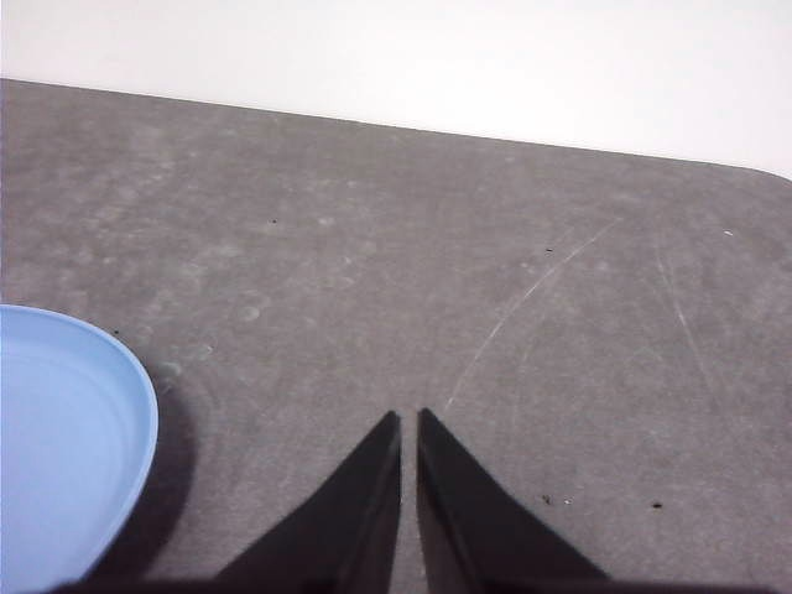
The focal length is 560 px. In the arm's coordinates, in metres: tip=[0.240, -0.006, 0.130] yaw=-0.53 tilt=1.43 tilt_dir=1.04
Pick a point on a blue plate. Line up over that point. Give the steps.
Blue plate: at (78, 392)
Going straight down, the gripper lands: below the image
Error right in the image: about -0.153 m
Error up in the image: about 0.119 m
Image right, in the arm's axes = (cos(yaw), sin(yaw)) = (cos(-0.53), sin(-0.53)) = (0.863, -0.506)
Image up, in the arm's axes = (-sin(yaw), cos(yaw)) = (0.506, 0.863)
Move = error right * image right + error up * image up = -0.153 * (0.863, -0.506) + 0.119 * (0.506, 0.863) = (-0.072, 0.180) m
New position = tip + move = (0.240, -0.006) + (-0.072, 0.180) = (0.168, 0.174) m
Length of the move = sqrt((-0.072)^2 + 0.180^2) = 0.194 m
Lined up already (within 0.02 m)? 0.194 >= 0.02, so no
